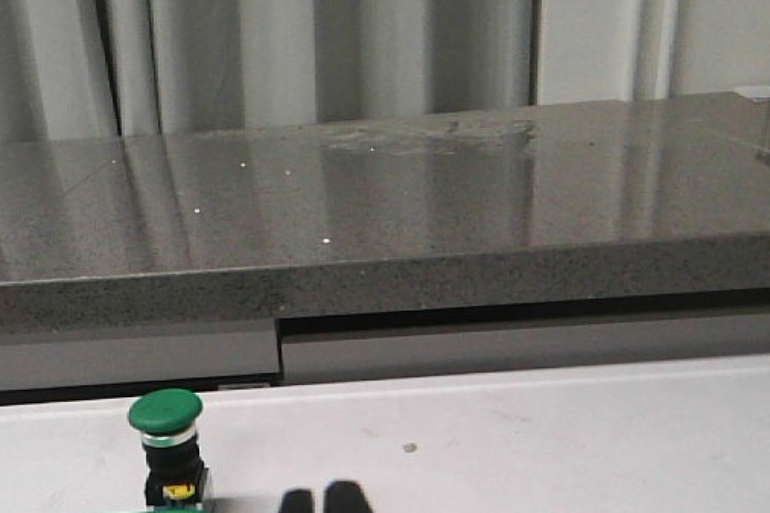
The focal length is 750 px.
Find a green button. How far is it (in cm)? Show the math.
Location: (165, 411)
Endpoints: (130, 420), (199, 403)
Size in the image = √((199 − 130)² + (420 − 403)²) = 71 px
Actual size ≈ 3.6 cm
Depth = focal length × actual size ÷ size in the image = 750 × 3.6 ÷ 71 = 38.0 cm
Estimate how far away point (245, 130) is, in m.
1.077
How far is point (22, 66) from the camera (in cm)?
109.5
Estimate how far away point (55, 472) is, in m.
0.483
